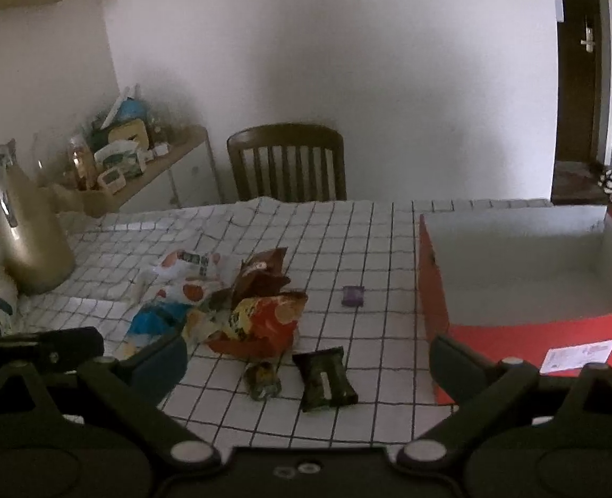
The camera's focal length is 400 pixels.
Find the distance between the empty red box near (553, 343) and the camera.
I'd say 29 cm.
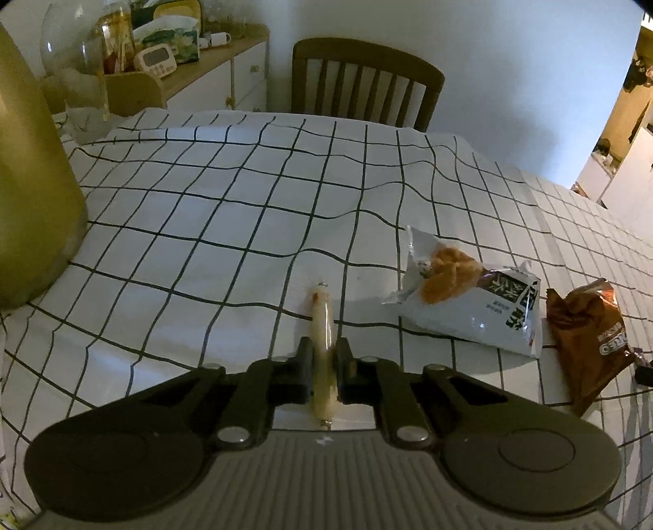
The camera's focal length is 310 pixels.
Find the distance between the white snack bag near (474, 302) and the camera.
I'd say 16 cm.
